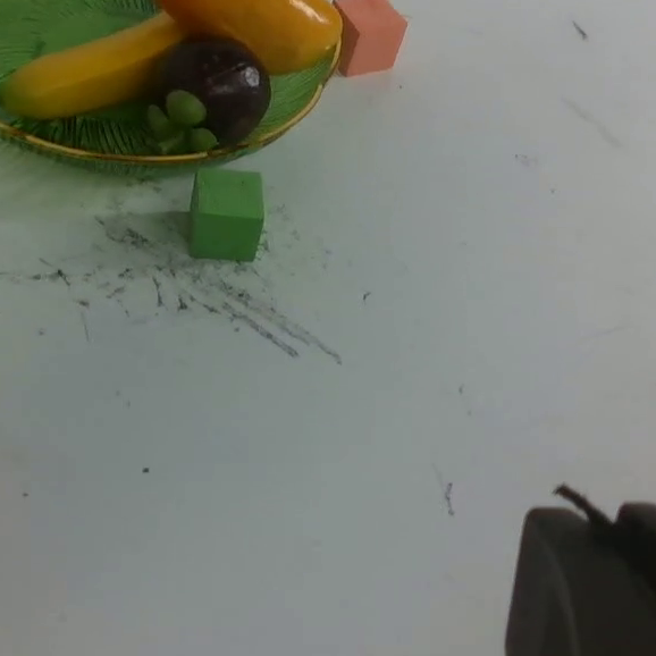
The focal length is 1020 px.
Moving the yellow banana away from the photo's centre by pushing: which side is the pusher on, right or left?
Right.
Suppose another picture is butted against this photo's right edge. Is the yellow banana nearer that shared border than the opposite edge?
No.
